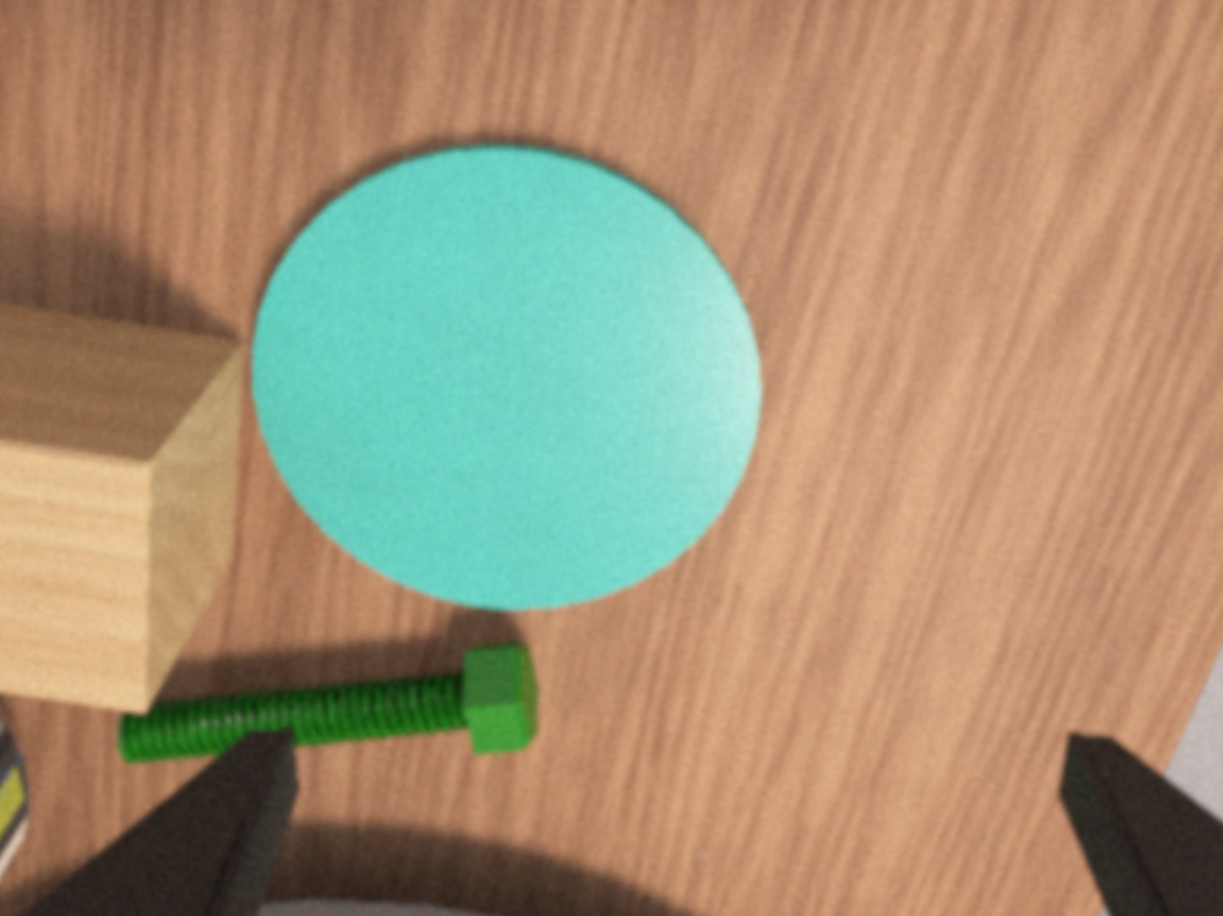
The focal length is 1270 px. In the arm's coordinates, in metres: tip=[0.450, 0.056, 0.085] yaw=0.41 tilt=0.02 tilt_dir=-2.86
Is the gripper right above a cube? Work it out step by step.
Cube: pixel (39, 503)
Where the gripper would land: (673, 337)
Offset right in the picture ≈ -0.094 m
Offset up in the picture ≈ -0.010 m
Picture right, in the arm's axes = (cos(yaw), sin(yaw)) = (cos(0.41), sin(0.41)) = (0.917, 0.399)
Picture up, in the arm's axes = (-sin(yaw), cos(yaw)) = (-0.399, 0.917)
Move = offset right · picture right + offset up · picture up = -0.094 · (0.917, 0.399) + (-0.010) · (-0.399, 0.917) = (-0.082, -0.047) m
Goal = tip + move = (0.450, 0.056) + (-0.082, -0.047) = (0.368, 0.009) m
Length of the move = √((-0.082)² + (-0.047)²) = 0.095 m
Lined up (within 0.02 m)? 0.095 ≥ 0.02, so no
